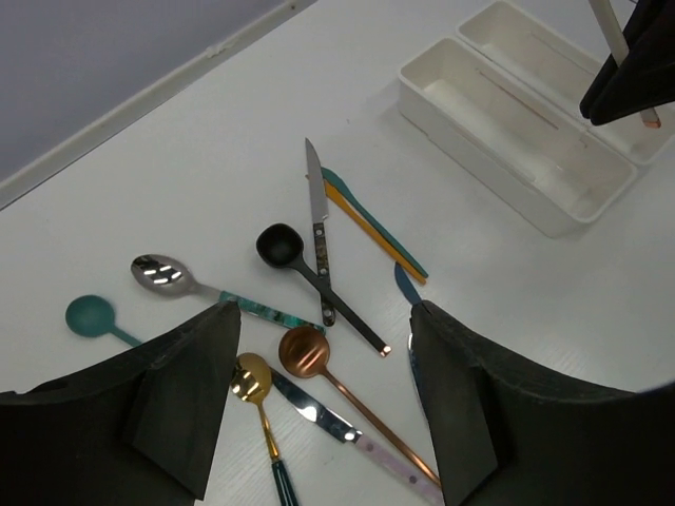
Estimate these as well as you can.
Please say distance from gripper finger tip until the gold spoon at x=251, y=378.
A. 26.9 centimeters
B. 76.1 centimeters
C. 45.2 centimeters
A
How far do the fingertips need to slide left or right to match up with the silver spoon at x=162, y=274?
A. 17.4 centimeters to the right
B. 17.4 centimeters to the left
B
How far must the arm move sideways so the gripper is aligned with the teal-patterned handle at x=277, y=316?
A. 5.7 centimeters to the right
B. 5.7 centimeters to the left
B
On which side, left or right, of the fingers is the teal spoon at x=90, y=313?
A. right
B. left
B
Nearer to the end effector: the teal handle at x=329, y=174 or the copper spoon at x=303, y=347?
A. the teal handle
B. the copper spoon
B
Along the approach axis only, how far from the fingertips to the teal-patterned handle at x=277, y=316?
A. 24.2 centimeters
B. 13.5 centimeters
B
